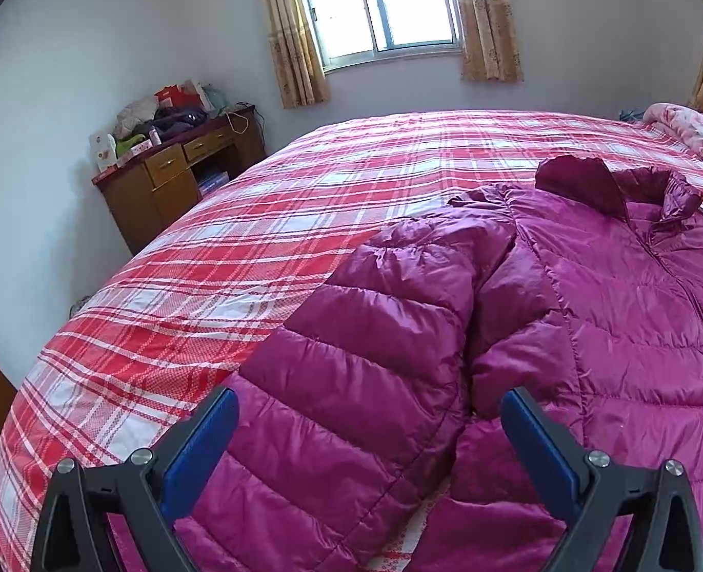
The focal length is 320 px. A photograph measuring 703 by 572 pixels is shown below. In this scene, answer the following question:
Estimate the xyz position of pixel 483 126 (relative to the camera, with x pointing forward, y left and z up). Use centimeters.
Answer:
(80.0, -38.8, 48.3)

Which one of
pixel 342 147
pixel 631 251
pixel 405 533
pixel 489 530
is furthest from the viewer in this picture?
pixel 342 147

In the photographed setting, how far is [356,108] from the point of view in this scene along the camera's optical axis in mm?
1927

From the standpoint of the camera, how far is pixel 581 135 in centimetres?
64.2

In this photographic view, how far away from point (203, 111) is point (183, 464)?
2.50 meters

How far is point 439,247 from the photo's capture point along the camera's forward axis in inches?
8.98

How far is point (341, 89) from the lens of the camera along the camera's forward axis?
1.87m

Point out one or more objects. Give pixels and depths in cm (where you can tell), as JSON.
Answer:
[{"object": "curtained window", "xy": [380, 0]}, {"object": "wooden desk", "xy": [180, 175], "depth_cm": 156.3}, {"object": "magenta quilted puffer jacket", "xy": [621, 315], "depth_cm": 15.3}]

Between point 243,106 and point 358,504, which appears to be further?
point 243,106

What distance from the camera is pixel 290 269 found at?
1.138ft

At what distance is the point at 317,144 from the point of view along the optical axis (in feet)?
3.06

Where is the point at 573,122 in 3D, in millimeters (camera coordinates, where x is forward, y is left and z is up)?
(785, -753, 577)

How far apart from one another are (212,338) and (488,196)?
315mm

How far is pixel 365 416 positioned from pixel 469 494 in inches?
2.85

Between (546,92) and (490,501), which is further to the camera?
(546,92)

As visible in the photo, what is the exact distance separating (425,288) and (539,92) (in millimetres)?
2100

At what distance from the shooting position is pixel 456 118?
961mm

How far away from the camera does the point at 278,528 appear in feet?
0.41
